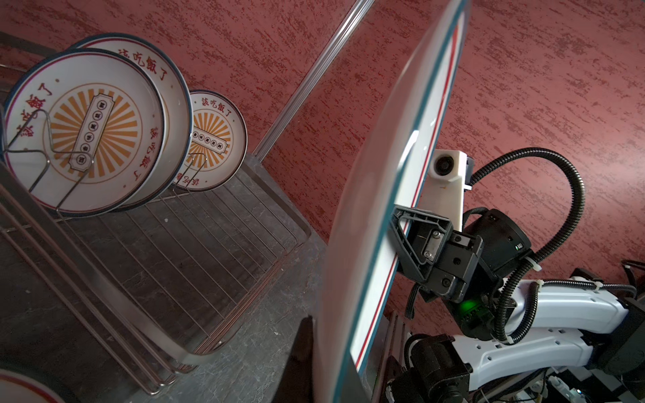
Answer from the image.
camera depth of the rack located at column 115, row 293	15.5 centimetres
depth to pixel column 552, row 200	58.0 centimetres
estimated depth of the plates located at column 104, row 87	26.6 centimetres
